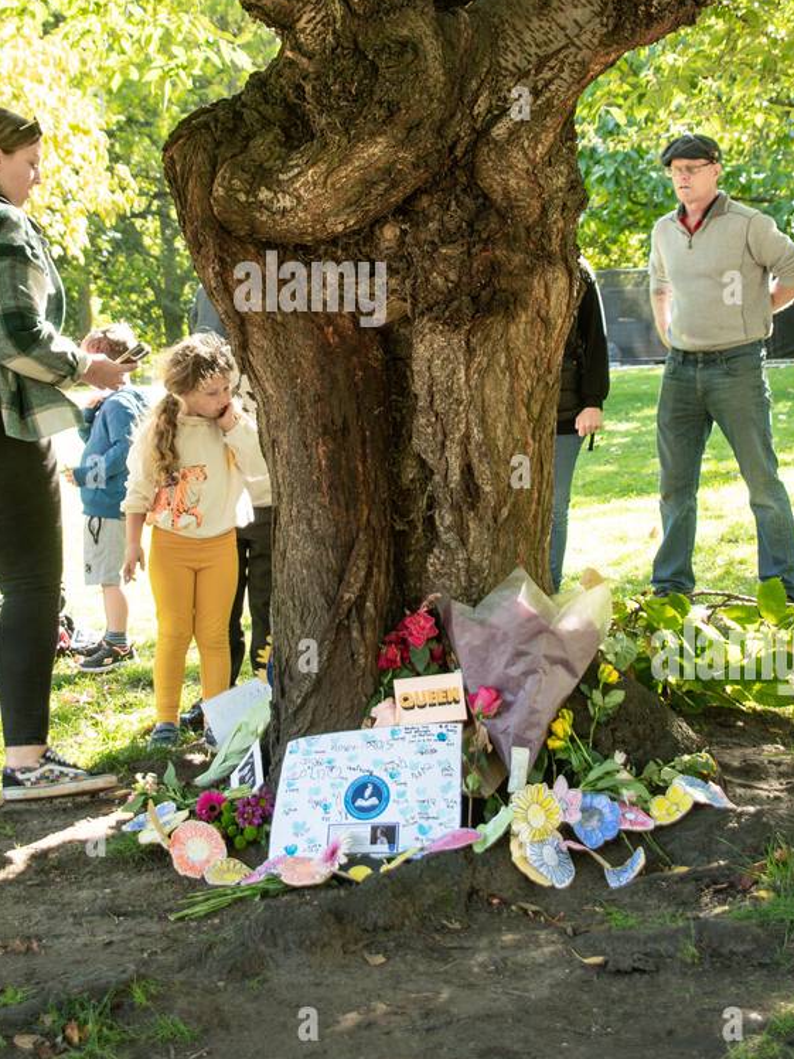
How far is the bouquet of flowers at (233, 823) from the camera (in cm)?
500.8
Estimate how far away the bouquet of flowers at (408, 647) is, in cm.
512.5
